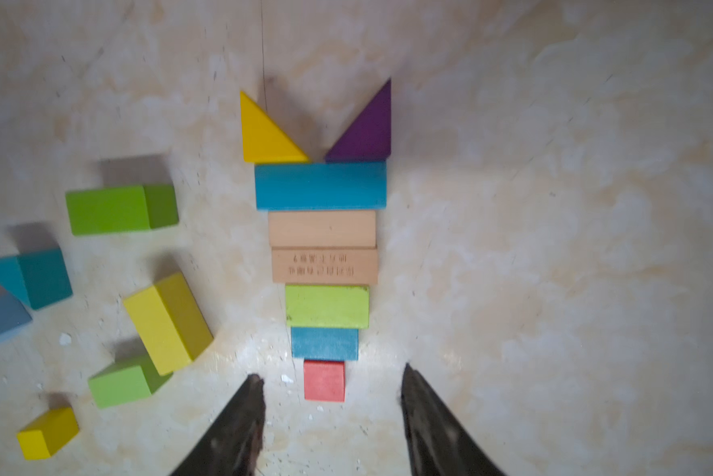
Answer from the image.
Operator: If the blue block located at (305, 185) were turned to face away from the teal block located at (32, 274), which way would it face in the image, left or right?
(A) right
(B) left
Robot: (A)
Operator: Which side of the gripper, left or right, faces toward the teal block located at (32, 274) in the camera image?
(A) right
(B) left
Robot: (B)
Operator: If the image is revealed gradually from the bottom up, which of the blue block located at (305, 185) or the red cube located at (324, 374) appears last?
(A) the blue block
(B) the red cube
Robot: (A)
